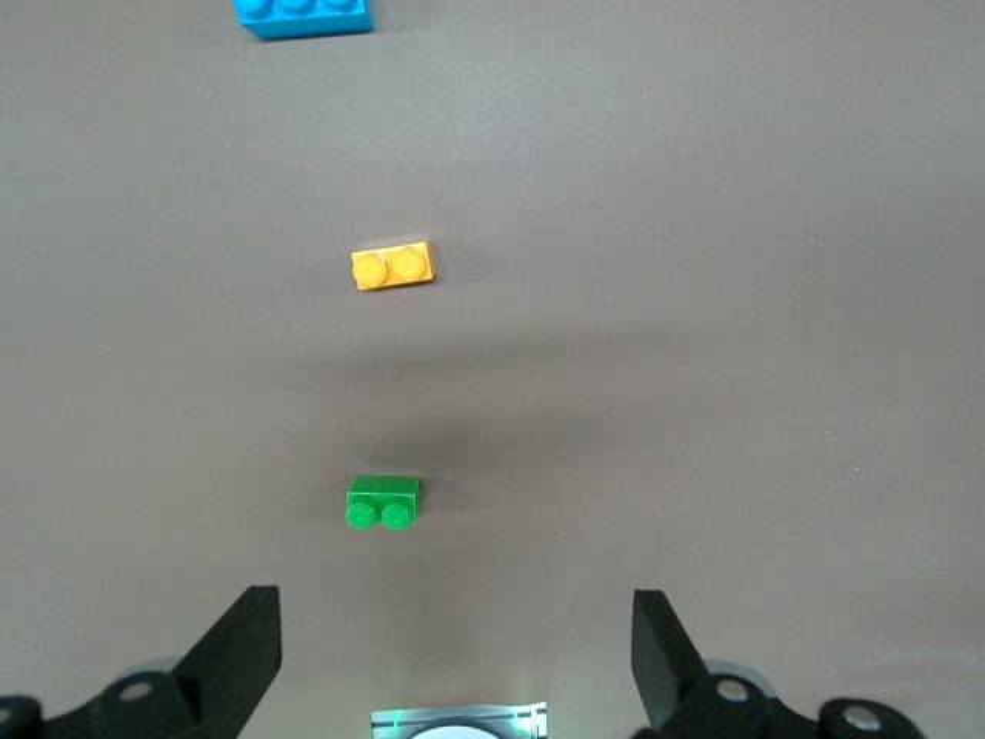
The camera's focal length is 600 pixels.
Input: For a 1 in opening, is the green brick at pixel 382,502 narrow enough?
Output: no
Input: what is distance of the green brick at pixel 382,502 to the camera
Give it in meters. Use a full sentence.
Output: The green brick at pixel 382,502 lies at roughly 0.536 m from the camera.
